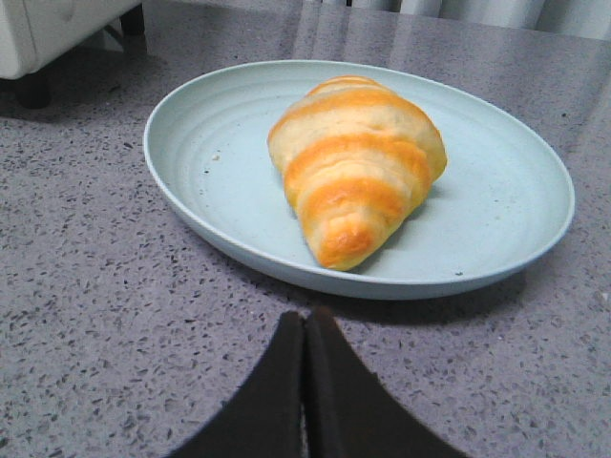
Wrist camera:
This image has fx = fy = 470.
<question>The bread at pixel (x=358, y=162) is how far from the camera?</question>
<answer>19.0 centimetres</answer>
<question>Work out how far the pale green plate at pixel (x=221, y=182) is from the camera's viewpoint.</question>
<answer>23.1 centimetres</answer>
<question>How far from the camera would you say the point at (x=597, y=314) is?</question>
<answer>19.1 centimetres</answer>
